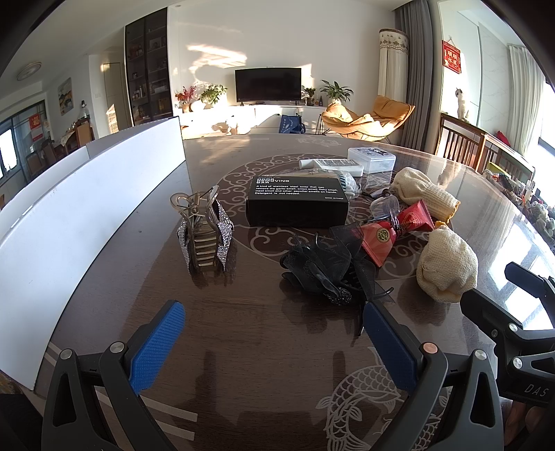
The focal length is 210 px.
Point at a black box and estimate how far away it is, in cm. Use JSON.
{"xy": [298, 203], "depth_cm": 21.4}
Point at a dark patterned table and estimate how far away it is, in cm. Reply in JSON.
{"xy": [263, 322], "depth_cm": 14.9}
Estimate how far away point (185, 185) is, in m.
0.330
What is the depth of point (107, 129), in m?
2.927
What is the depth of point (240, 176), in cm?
34.2
